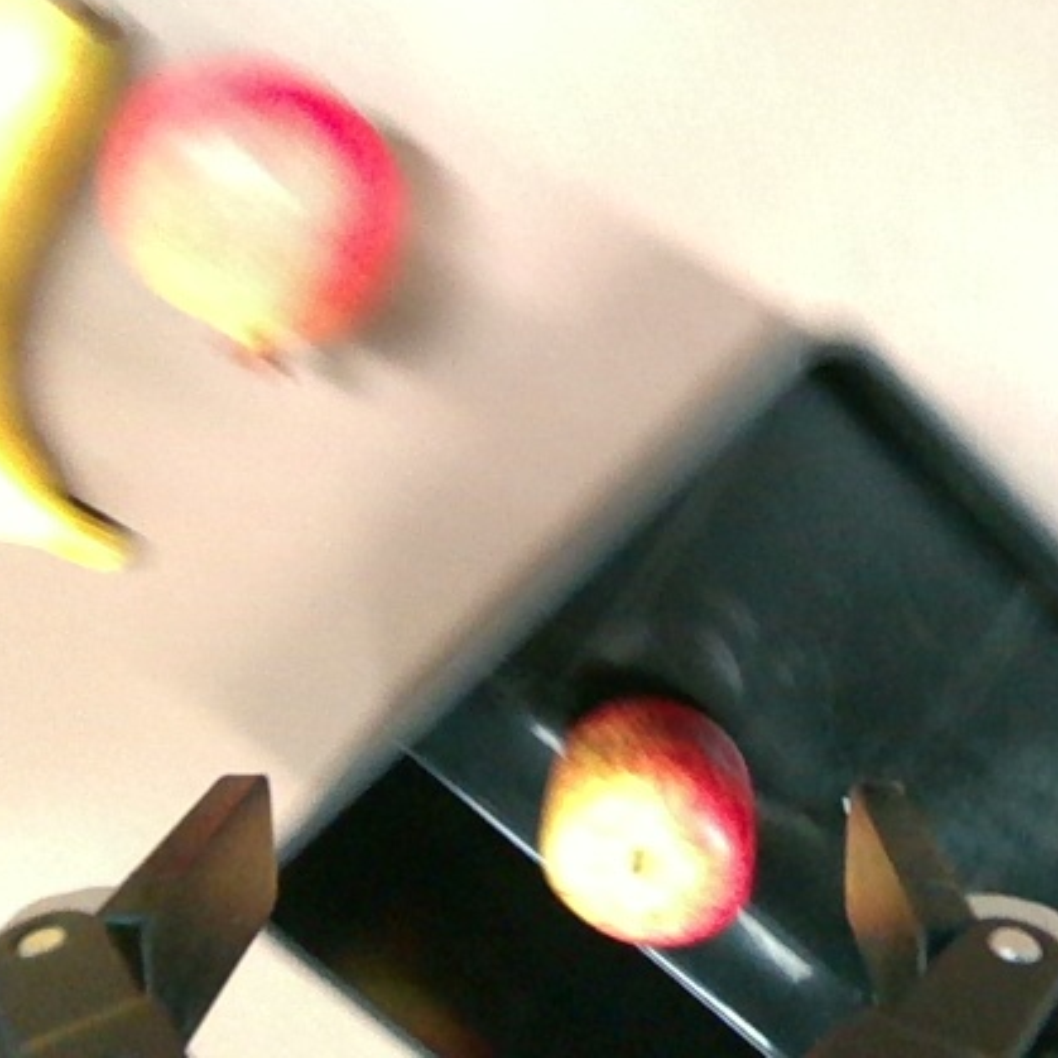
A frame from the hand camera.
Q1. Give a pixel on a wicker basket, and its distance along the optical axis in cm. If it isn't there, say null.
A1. null

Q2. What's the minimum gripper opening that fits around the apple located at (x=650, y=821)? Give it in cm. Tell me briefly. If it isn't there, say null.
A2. I'd put it at 6.9 cm.

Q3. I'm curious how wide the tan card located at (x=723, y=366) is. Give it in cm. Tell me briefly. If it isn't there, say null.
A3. null

